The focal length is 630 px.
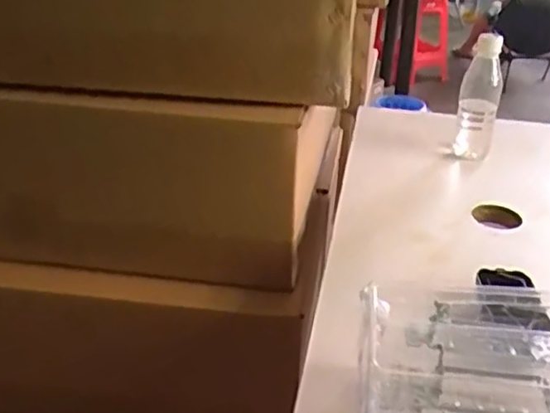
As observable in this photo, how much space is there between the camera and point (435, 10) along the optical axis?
276.5 cm

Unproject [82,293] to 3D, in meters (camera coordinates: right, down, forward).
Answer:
(-0.232, 0.105, 0.769)

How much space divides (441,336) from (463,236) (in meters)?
0.289

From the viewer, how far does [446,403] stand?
15.42 inches

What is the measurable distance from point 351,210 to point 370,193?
5.8 centimetres

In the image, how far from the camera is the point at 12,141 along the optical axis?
855 mm

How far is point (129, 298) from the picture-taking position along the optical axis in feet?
2.492

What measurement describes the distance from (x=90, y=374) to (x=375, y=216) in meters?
0.445

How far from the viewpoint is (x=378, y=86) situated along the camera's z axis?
225.7cm

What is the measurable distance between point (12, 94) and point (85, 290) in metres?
0.245

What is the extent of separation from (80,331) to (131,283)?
0.315 ft

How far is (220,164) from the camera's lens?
742mm

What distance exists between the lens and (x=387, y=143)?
0.899 metres

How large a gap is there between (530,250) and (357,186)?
213mm

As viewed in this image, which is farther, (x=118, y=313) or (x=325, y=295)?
(x=118, y=313)

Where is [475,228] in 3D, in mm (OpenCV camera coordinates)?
(229, 25, 708)

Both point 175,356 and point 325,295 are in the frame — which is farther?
point 175,356

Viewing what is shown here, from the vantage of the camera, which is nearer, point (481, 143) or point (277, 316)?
point (277, 316)

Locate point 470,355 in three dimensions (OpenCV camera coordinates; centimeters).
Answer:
(13.3, 10.1, 42.0)

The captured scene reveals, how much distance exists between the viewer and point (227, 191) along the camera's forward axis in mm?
794

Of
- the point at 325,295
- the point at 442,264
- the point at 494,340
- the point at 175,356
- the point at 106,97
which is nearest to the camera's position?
the point at 494,340

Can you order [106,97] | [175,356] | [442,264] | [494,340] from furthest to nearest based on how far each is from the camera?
[175,356], [106,97], [442,264], [494,340]

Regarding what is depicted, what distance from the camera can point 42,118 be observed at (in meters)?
0.763
